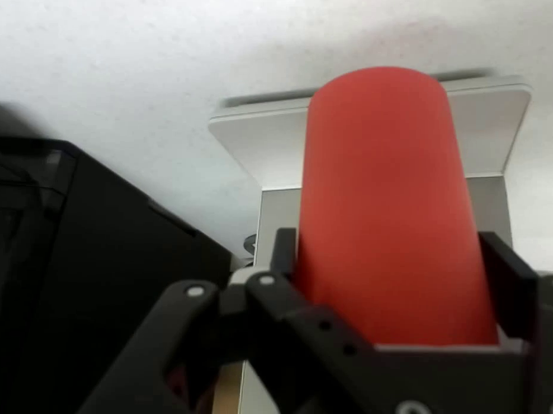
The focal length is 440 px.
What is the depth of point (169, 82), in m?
0.27
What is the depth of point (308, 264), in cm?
14.9
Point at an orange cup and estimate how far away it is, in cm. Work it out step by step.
Location: (381, 183)
Edge pixels: (299, 233), (468, 198)
Size in the image = sqrt((468 - 299)**2 + (233 - 198)**2) = 173 px
Real size ~ 6.3 cm
Depth = focal length * real size / size in the image = 440 * 6.3 / 173 = 16.0 cm
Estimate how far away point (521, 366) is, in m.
0.09
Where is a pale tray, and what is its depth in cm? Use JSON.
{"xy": [489, 129], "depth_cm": 25.3}
